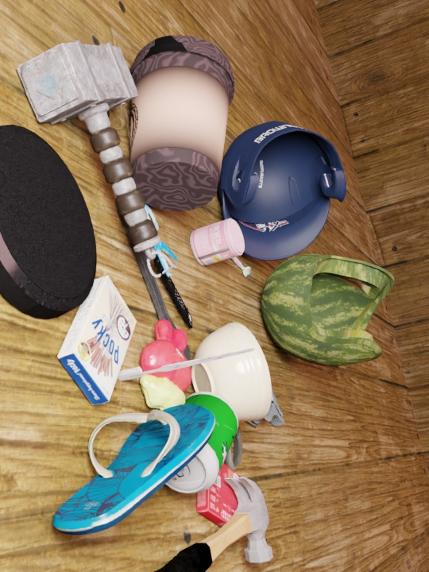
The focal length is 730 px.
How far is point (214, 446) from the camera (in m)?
0.938
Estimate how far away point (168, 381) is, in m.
0.978
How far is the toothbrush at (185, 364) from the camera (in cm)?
90.1
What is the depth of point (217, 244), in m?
1.233
